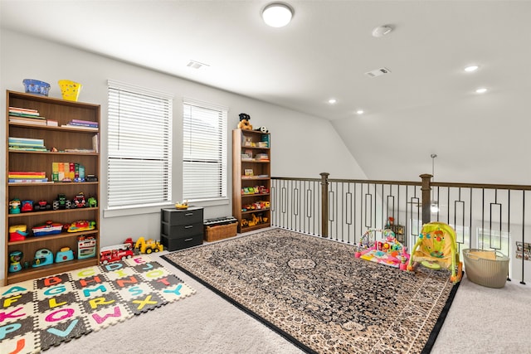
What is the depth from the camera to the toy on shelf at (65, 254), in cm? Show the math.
Edge pixels: (55, 256), (74, 256)
Physical span across the line of sight ~ 22.0 cm
Apparent span = 74 - 55 = 19 px
Focal length ~ 250 px
Depth = focal length * physical span / apparent span = 250 * 22.0 / 19 = 289.5 cm
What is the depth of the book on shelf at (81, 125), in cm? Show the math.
Edge pixels: (69, 122), (98, 125)
Physical span across the line of sight ~ 34.2 cm
Apparent span = sqrt((98 - 69)**2 + (125 - 122)**2) = 29 px
Depth = focal length * physical span / apparent span = 250 * 34.2 / 29 = 294.8 cm
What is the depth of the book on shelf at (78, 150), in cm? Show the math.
Edge pixels: (64, 150), (95, 151)
Physical span across the line of sight ~ 36.8 cm
Apparent span = sqrt((95 - 64)**2 + (151 - 150)**2) = 31 px
Depth = focal length * physical span / apparent span = 250 * 36.8 / 31 = 296.8 cm
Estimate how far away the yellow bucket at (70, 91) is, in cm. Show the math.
Edge pixels: (58, 85), (81, 85)
Physical span across the line of sight ~ 26.9 cm
Apparent span = 81 - 58 = 23 px
Depth = focal length * physical span / apparent span = 250 * 26.9 / 23 = 292.4 cm
